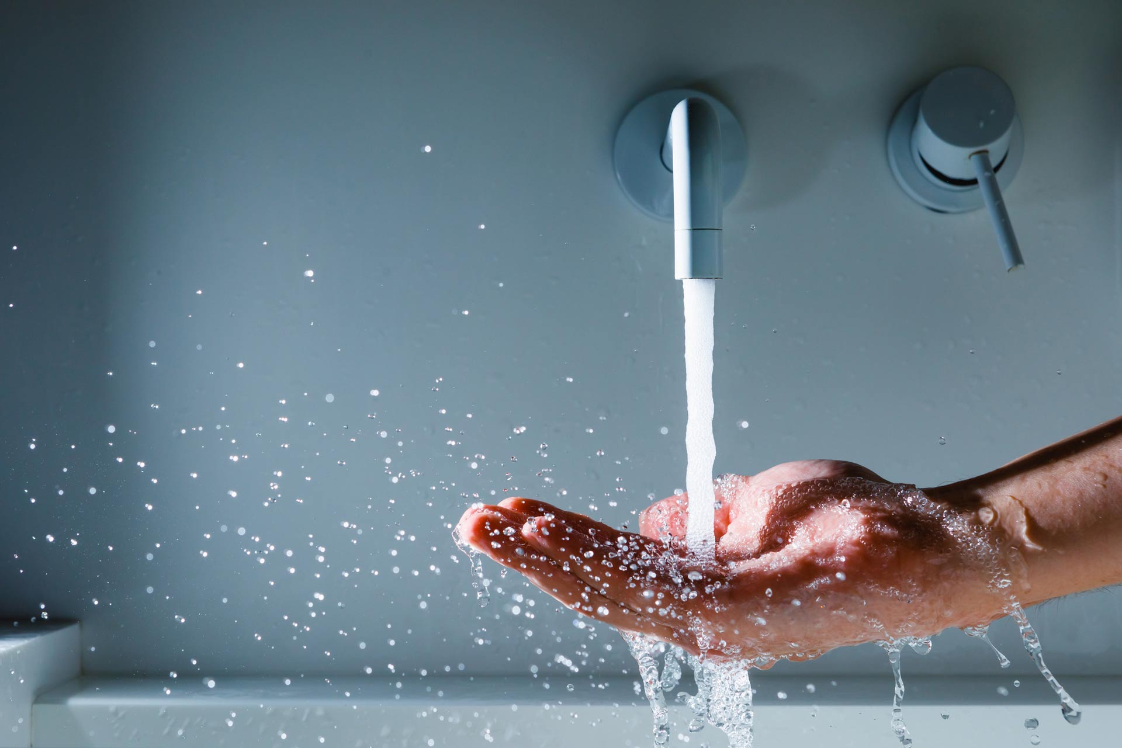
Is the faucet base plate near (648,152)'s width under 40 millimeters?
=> Nope
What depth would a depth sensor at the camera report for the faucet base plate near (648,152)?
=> The faucet base plate near (648,152) sits about 586 millimeters away.
